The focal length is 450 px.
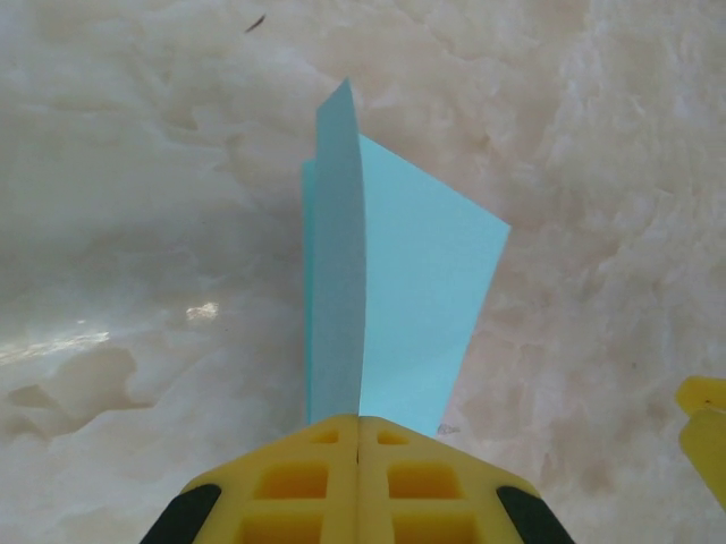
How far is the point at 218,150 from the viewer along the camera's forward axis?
0.184 m

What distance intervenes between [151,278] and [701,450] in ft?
0.614

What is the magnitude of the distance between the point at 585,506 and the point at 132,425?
0.256 m

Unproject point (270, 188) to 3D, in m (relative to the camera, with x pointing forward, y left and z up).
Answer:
(0.193, 0.037, 0.038)

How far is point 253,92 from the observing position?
0.192 meters

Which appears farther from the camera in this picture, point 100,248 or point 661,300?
point 661,300

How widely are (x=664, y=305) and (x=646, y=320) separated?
0.023 meters

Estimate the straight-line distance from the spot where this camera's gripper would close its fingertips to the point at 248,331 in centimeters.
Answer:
10.4

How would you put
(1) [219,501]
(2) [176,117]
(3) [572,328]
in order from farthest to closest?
(3) [572,328] → (2) [176,117] → (1) [219,501]

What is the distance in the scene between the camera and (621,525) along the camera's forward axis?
27.5cm

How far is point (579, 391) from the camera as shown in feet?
0.875

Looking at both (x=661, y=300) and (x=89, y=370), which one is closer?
(x=89, y=370)

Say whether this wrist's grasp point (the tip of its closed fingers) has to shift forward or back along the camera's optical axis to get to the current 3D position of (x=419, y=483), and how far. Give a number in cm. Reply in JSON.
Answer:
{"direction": "back", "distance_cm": 2.1}

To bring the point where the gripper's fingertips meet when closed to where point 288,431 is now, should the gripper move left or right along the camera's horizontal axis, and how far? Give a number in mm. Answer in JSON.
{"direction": "left", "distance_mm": 30}

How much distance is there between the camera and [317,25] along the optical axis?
0.673ft

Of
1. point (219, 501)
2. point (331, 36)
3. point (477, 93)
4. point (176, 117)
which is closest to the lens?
point (219, 501)

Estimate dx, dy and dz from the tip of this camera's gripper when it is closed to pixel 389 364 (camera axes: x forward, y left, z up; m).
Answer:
(0.031, -0.009, 0.009)

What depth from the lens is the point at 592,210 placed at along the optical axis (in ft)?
0.917

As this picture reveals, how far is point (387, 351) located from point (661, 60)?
338 millimetres

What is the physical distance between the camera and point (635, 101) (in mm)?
304

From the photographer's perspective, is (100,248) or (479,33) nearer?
(100,248)

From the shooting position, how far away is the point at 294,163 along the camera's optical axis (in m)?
0.198

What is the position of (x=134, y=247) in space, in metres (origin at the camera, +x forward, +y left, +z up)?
(0.170, 0.085, 0.011)

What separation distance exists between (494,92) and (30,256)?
0.770ft

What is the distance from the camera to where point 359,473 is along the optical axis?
68 millimetres

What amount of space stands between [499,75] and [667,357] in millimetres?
223

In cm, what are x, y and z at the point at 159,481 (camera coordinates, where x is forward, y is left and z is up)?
(17.0, 7.5, -7.9)
